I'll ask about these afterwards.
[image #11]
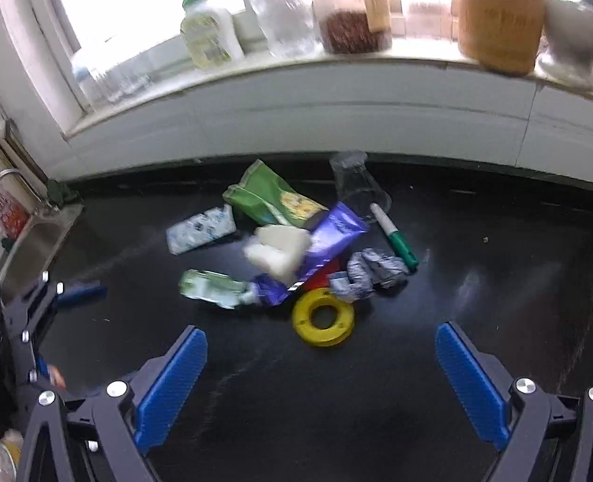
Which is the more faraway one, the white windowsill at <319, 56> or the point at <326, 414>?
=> The white windowsill at <319, 56>, it's more distant.
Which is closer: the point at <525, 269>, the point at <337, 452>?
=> The point at <337, 452>.
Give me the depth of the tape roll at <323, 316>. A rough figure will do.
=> 0.28 m or so.
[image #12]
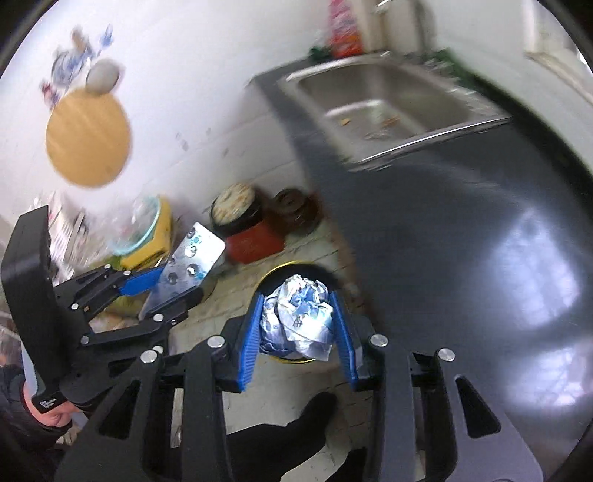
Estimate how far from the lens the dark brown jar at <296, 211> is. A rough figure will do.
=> Around 1.04 m.
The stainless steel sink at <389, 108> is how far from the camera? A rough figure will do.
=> I'd say 0.59 m.
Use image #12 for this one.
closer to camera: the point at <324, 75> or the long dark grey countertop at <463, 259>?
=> Looks like the long dark grey countertop at <463, 259>.
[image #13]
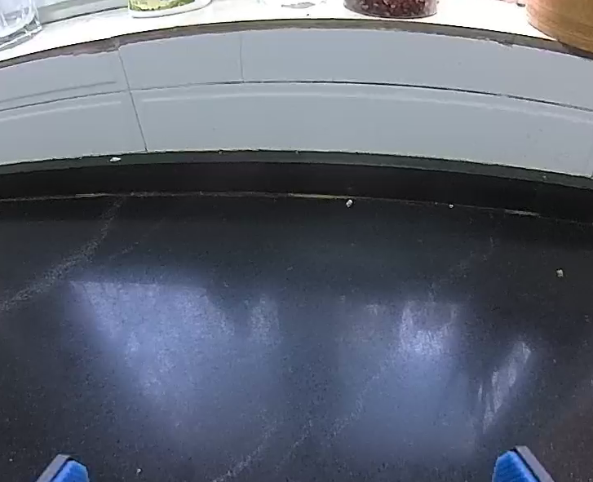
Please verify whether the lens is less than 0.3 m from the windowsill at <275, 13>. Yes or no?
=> no
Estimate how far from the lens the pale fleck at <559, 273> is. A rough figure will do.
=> Roughly 0.40 m.
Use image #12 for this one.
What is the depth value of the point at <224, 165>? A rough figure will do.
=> Depth: 0.97 m.
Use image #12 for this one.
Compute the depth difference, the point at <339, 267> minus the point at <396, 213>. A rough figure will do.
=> It's 0.81 m deeper.
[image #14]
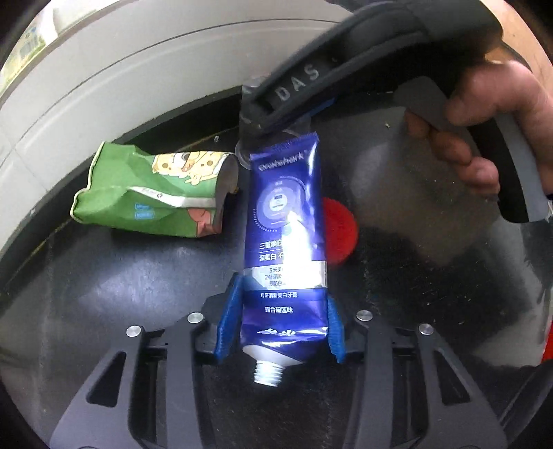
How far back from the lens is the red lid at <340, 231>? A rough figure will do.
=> 0.12 m.
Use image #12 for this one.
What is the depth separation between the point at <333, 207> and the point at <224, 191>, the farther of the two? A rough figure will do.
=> 0.73 m more distance.
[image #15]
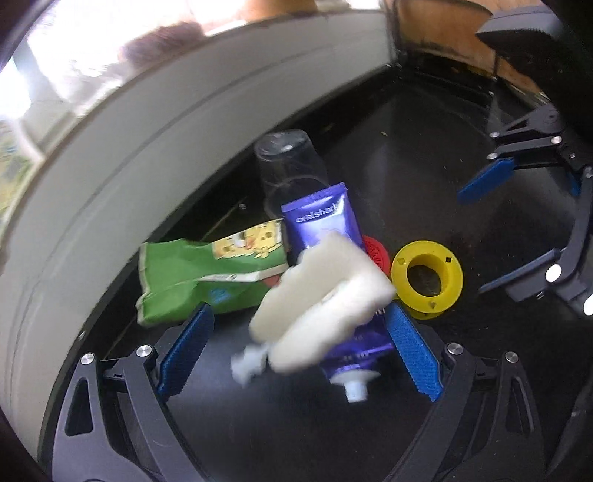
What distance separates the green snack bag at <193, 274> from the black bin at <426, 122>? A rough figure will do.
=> I'd say 0.36 m.
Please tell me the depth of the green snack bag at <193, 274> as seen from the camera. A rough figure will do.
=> Looks like 0.15 m.
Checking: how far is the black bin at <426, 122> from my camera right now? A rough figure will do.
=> Looks like 0.27 m.
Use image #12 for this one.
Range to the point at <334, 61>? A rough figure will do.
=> About 0.55 m from the camera.
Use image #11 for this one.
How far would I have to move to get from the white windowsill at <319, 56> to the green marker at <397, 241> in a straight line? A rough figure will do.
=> 0.23 m or so.
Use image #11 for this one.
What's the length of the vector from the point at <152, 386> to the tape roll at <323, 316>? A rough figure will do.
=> The distance is about 0.22 m.
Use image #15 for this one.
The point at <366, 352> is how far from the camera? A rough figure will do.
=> It's about 0.12 m away.
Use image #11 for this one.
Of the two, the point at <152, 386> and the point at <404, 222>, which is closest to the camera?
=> Should be the point at <152, 386>.
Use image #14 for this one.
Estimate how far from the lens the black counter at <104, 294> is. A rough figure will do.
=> Around 0.12 m.
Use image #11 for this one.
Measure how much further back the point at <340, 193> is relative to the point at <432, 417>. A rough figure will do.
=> 0.12 m behind.
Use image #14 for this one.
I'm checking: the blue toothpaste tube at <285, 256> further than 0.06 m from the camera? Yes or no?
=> yes
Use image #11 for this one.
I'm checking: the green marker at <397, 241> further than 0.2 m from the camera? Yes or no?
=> yes
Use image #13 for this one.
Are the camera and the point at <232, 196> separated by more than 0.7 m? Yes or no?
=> no
